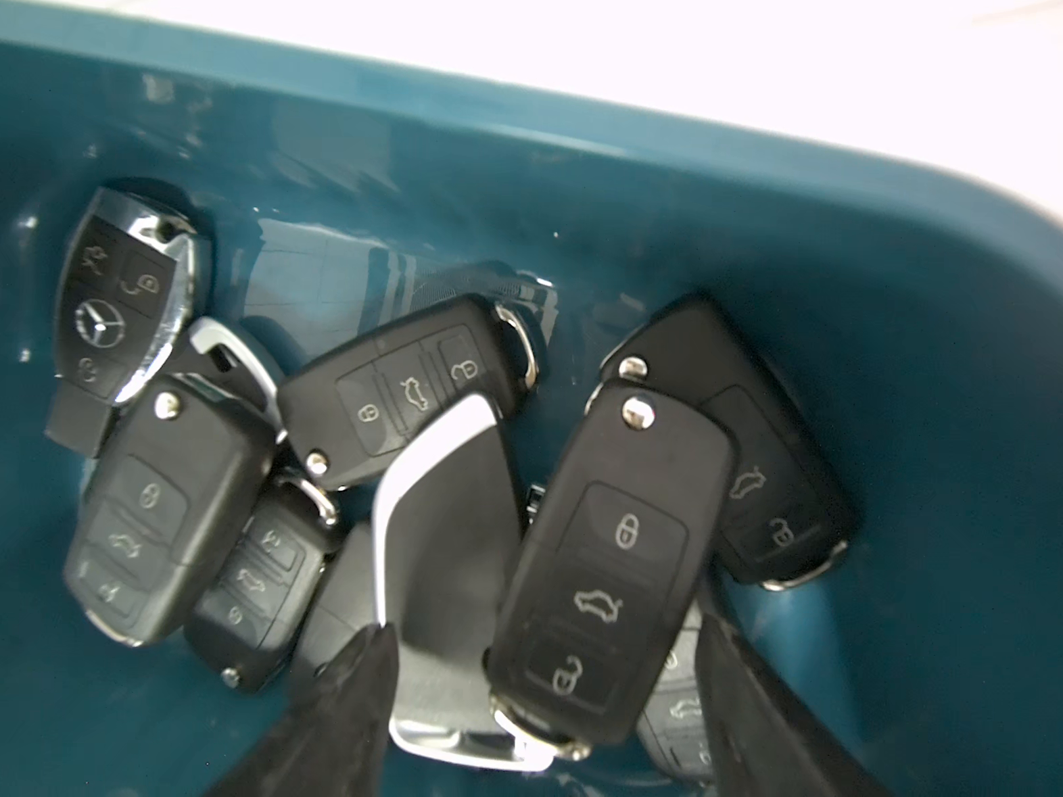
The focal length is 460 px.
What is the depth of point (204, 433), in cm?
10.8
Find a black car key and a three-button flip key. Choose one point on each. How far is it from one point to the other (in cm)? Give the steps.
Black car key: at (787, 514), depth ≈ 10.4 cm
Three-button flip key: at (621, 533), depth ≈ 9.0 cm
Offset in the image plane ≈ 4.0 cm
Depth offset = 10.4 - 9.0 = 1.4 cm
Straight-line distance = sqrt(offset in the image plane^2 + depth offset^2) = sqrt(4.0^2 + 1.4^2) = 4.2 cm
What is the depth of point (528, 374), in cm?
11.9
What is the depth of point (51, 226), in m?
0.119
